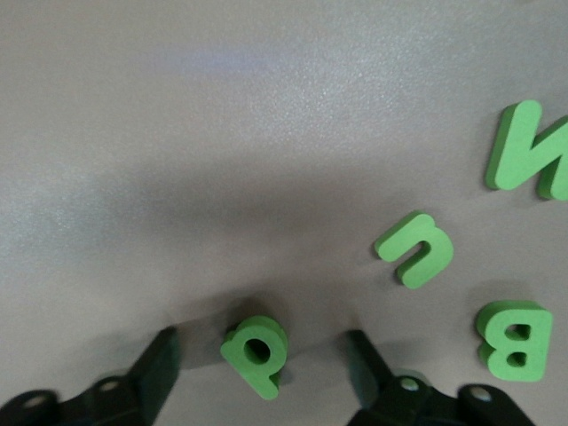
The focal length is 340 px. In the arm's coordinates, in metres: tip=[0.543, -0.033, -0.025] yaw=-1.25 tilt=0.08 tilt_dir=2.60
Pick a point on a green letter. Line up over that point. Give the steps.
Green letter: at (257, 353)
Where the gripper would land: (263, 339)
Gap right in the image ~ 0.000 m
Gap up in the image ~ 0.003 m
Image right, in the arm's axes = (cos(yaw), sin(yaw)) = (cos(-1.25), sin(-1.25)) = (0.315, -0.949)
Image up, in the arm's axes = (-sin(yaw), cos(yaw)) = (0.949, 0.315)
Move = gap right * image right + gap up * image up = 0.000 * (0.315, -0.949) + 0.003 * (0.949, 0.315) = (0.003, 0.001) m
Goal = tip + move = (0.543, -0.033) + (0.003, 0.001) = (0.546, -0.032) m
Length of the move = sqrt(0.003**2 + 0.001**2) = 0.003 m
Lined up already (within 0.02 m)? 0.003 < 0.02, so yes
